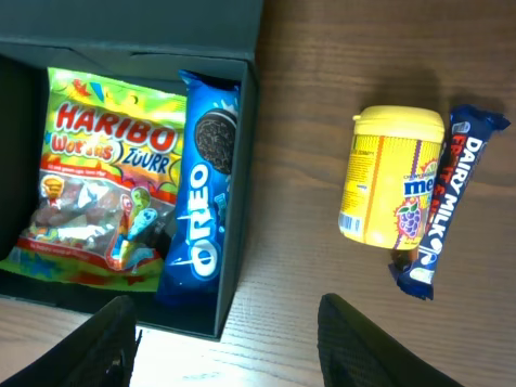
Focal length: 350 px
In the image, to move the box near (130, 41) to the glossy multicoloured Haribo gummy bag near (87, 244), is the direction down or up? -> down
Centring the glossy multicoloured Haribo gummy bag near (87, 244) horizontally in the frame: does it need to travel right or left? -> right
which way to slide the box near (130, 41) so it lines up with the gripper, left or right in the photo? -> right
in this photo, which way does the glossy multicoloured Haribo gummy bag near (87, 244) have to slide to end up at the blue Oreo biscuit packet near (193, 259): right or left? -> right
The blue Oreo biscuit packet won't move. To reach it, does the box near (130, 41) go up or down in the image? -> down
